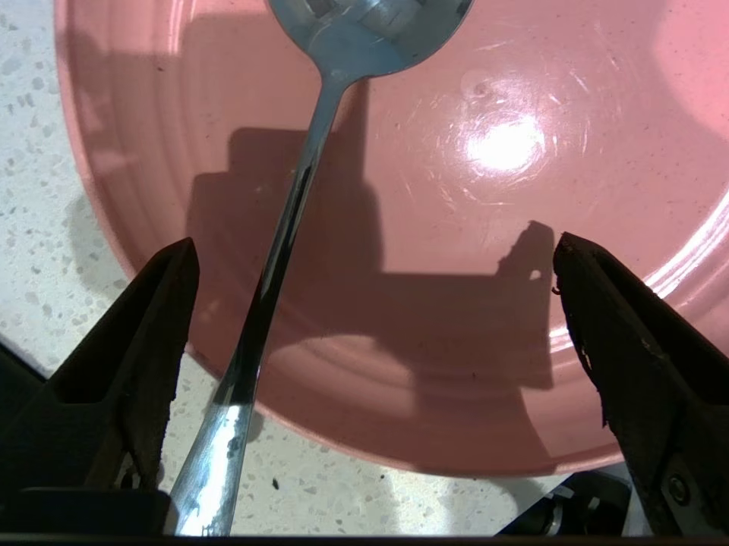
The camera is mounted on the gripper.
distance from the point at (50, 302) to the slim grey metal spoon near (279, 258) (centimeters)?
9.0 centimeters
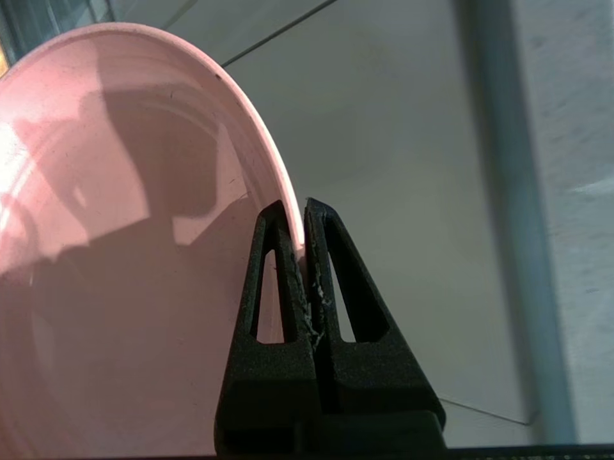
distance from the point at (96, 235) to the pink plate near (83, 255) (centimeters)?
1.3 centimeters
